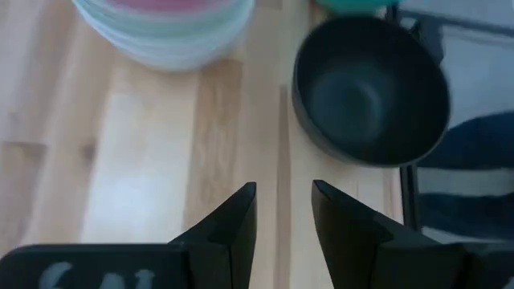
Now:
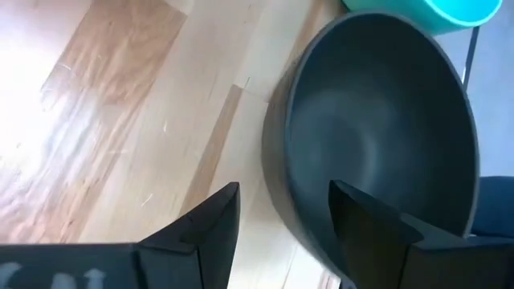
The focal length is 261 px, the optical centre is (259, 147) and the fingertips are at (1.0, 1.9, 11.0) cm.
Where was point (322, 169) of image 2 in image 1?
[345, 121]
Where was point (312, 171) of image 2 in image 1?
[340, 124]
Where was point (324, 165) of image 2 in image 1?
[345, 118]
